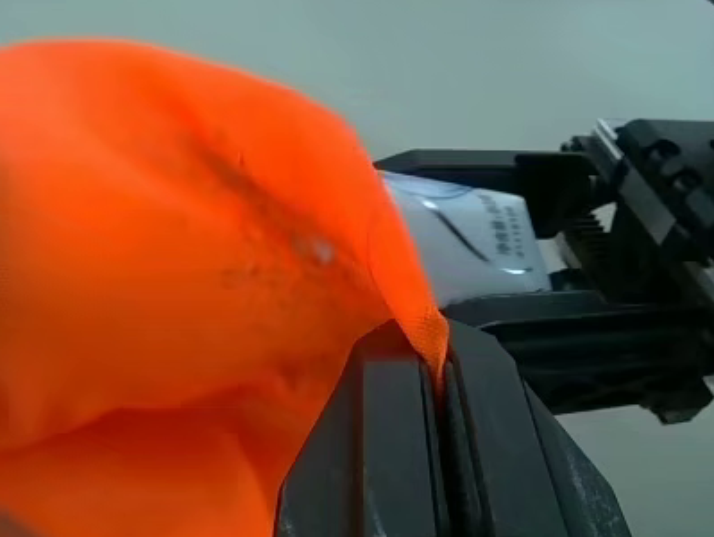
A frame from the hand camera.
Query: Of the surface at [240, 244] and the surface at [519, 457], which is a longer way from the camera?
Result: The surface at [240, 244].
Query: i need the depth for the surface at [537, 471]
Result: 6.5 centimeters.
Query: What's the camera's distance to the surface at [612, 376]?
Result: 14.4 centimeters.
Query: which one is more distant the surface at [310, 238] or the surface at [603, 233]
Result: The surface at [603, 233].
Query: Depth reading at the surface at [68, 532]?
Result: 13.0 centimeters.
